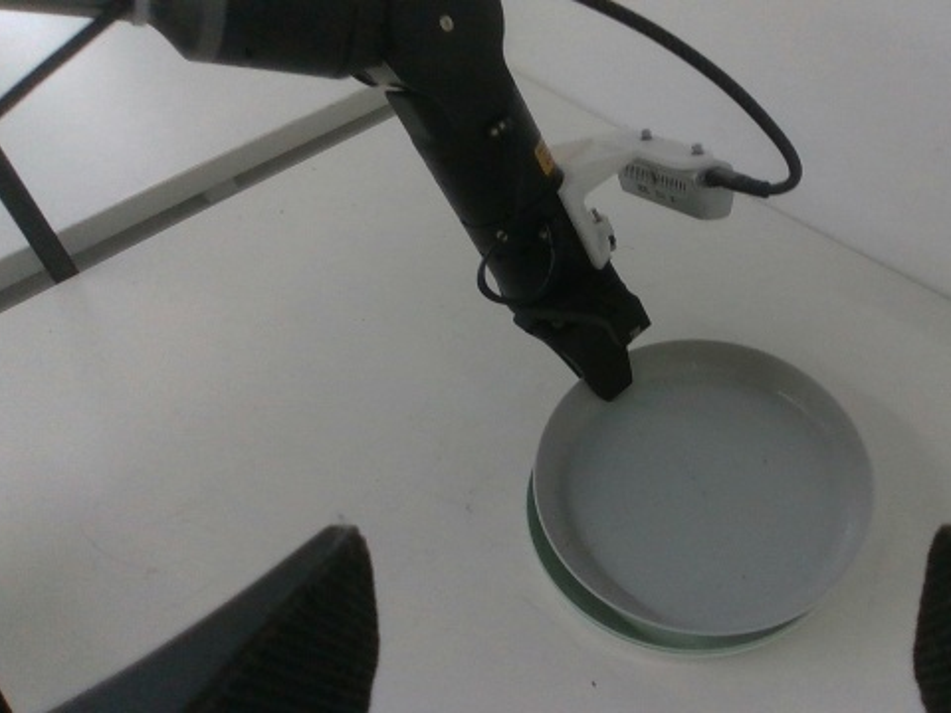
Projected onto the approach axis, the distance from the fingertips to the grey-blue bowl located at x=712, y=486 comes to 381 millimeters.
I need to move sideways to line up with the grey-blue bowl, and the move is 58 millimeters right.
